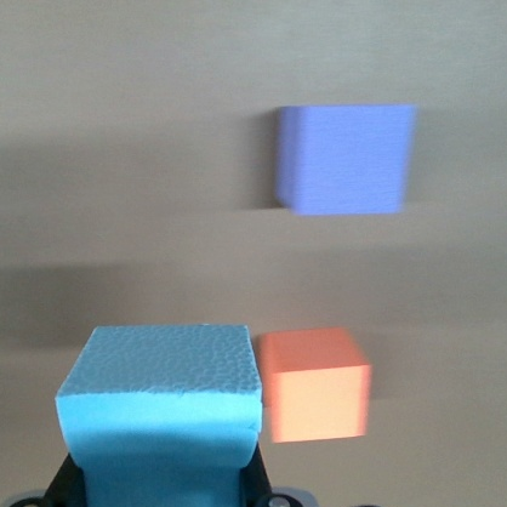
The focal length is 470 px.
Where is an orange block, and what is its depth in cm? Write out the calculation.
Location: (315, 385)
Edges: (311, 328), (321, 440)
Span in pixels = √((321 - 311)² + (440 - 328)²) = 112 px
Actual span ≈ 8.4 cm
Depth = focal length × actual span / span in pixels = 470 × 8.4 / 112 = 35.2 cm
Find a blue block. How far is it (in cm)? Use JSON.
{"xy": [160, 400], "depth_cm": 13.0}
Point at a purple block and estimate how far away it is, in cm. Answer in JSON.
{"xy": [343, 159], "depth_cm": 26.2}
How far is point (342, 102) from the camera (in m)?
0.305
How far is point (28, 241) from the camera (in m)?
0.336
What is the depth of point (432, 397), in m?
0.399
